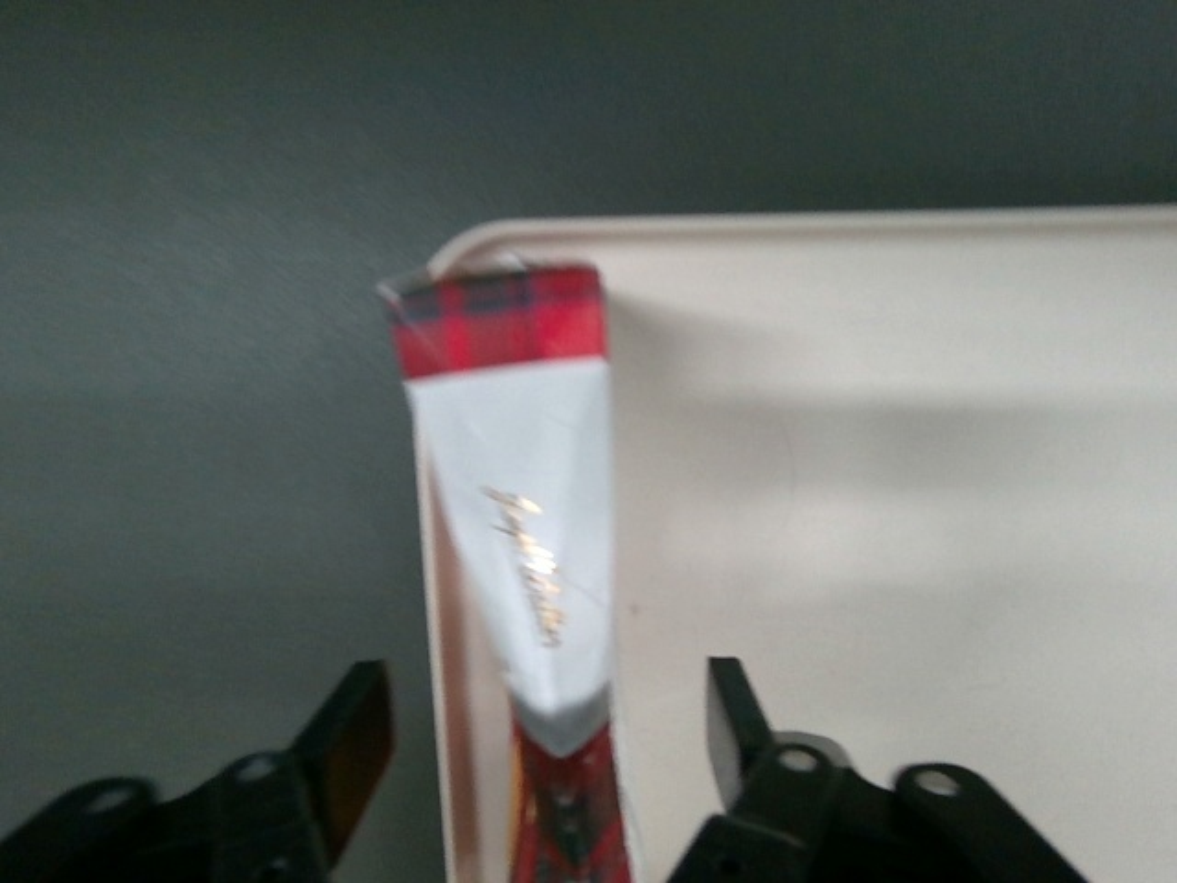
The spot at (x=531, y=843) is 9 centimeters above the work surface.
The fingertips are 9 centimeters off the work surface.
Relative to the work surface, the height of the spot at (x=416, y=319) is 8 centimeters.
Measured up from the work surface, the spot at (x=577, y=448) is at 8 centimeters.
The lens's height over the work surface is 24 centimeters.
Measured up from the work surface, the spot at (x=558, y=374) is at 8 centimeters.
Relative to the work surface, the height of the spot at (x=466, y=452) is 8 centimeters.
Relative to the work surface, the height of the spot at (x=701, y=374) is 0 centimeters.
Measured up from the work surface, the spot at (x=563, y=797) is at 9 centimeters.
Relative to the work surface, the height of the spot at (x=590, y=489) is 8 centimeters.
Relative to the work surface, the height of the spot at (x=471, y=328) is 8 centimeters.
